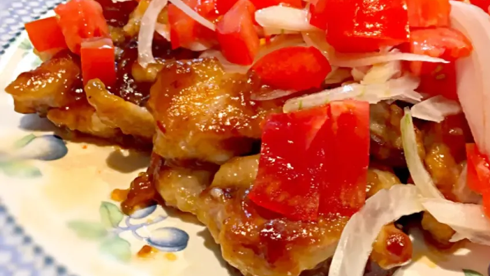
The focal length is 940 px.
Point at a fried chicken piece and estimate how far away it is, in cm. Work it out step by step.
Location: (278, 233)
Endpoints: (197, 208), (402, 262)
Span in the image = sqrt((402 - 197)^2 + (262 - 208)^2) = 212 px
Real span ≈ 5.2 cm
Depth = focal length * real span / span in the image = 940 * 5.2 / 212 = 23.1 cm
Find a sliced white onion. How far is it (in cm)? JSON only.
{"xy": [486, 85], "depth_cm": 24.6}
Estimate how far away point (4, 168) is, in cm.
26.2
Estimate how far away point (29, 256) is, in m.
0.236
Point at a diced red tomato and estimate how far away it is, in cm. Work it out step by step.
Location: (346, 158)
Endpoints: (340, 214), (352, 100)
Span in the image = sqrt((352 - 340)^2 + (214 - 100)^2) = 115 px
Real span ≈ 2.9 cm
Depth = focal length * real span / span in the image = 940 * 2.9 / 115 = 23.7 cm
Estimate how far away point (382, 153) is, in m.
0.253
